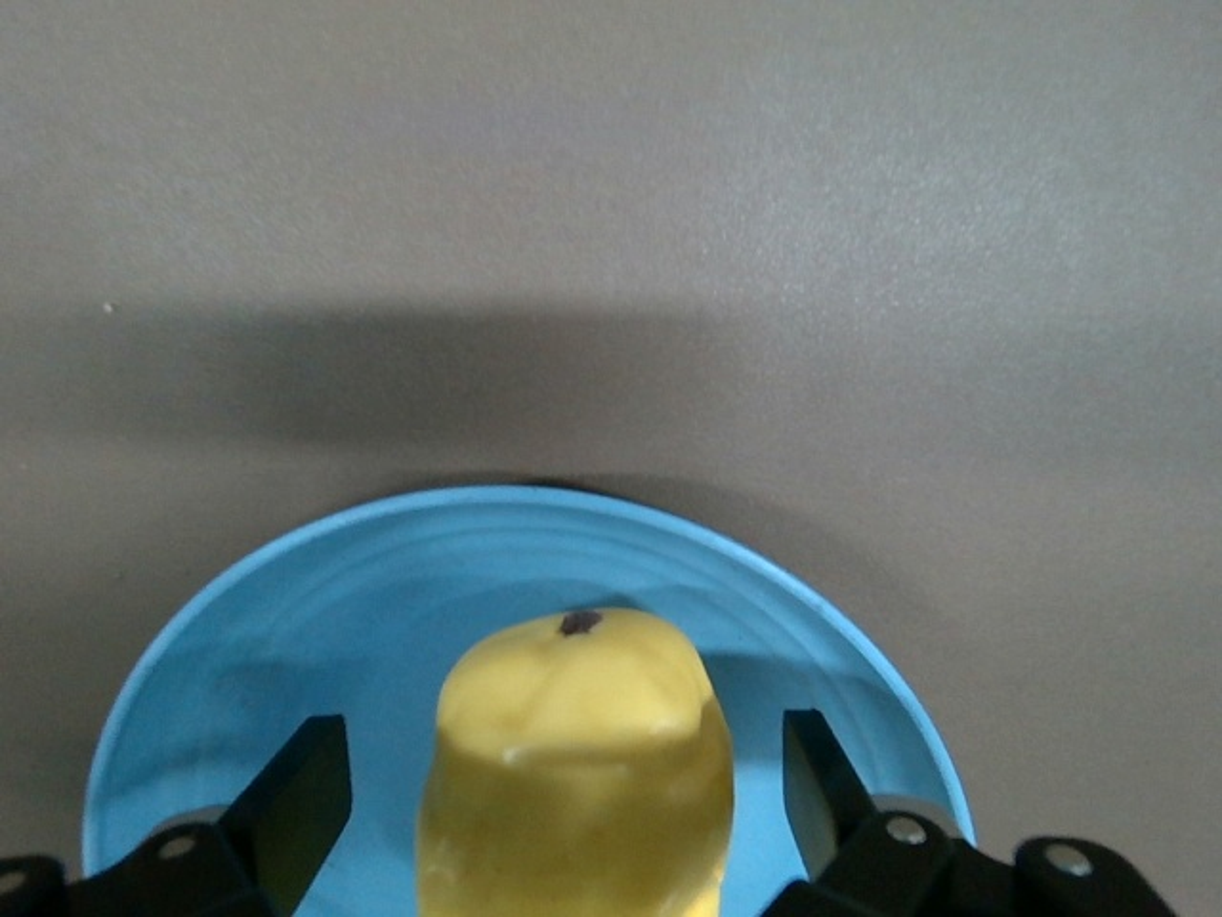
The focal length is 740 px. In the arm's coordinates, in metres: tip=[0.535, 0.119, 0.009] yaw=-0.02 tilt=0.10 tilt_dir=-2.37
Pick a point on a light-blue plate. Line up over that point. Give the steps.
Light-blue plate: at (350, 616)
Going straight down, the gripper lands at: (566, 730)
Gap right in the image: about -0.049 m
Gap up in the image: about 0.025 m
Image right, in the arm's axes = (cos(yaw), sin(yaw)) = (cos(-0.02), sin(-0.02)) = (1.000, -0.020)
Image up, in the arm's axes = (-sin(yaw), cos(yaw)) = (0.020, 1.000)
Move = gap right * image right + gap up * image up = -0.049 * (1.000, -0.020) + 0.025 * (0.020, 1.000) = (-0.049, 0.026) m
New position = tip + move = (0.535, 0.119) + (-0.049, 0.026) = (0.486, 0.145) m
Length of the move = sqrt((-0.049)^2 + 0.026^2) = 0.055 m
Lined up before moving (within 0.02 m)? 0.055 >= 0.02, so no
